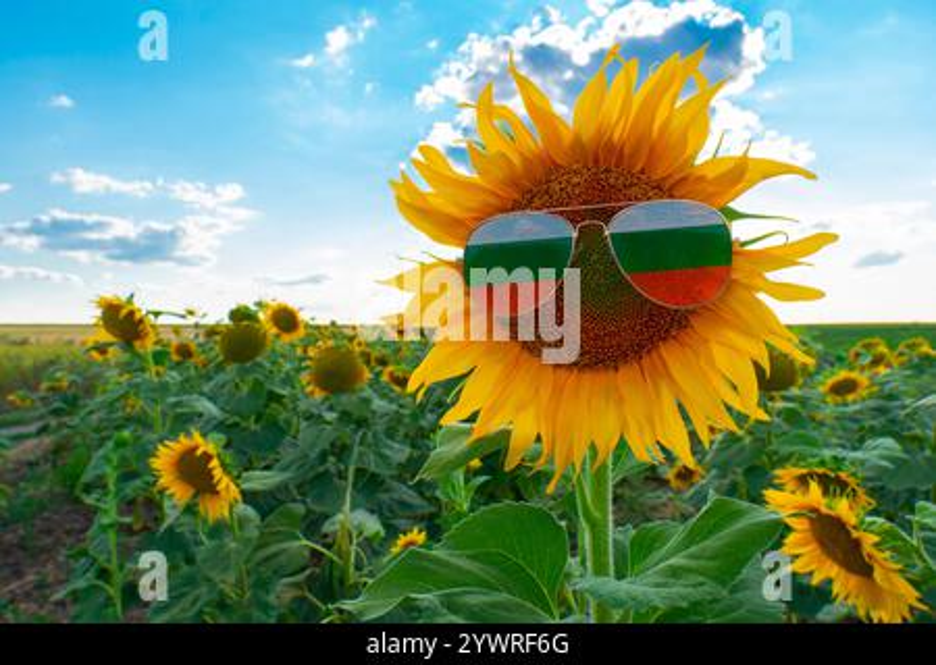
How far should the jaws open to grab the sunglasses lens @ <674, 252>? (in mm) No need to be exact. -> 65 millimeters
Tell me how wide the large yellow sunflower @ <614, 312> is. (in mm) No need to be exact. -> 238 millimeters
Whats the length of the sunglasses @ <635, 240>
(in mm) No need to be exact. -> 134 millimeters
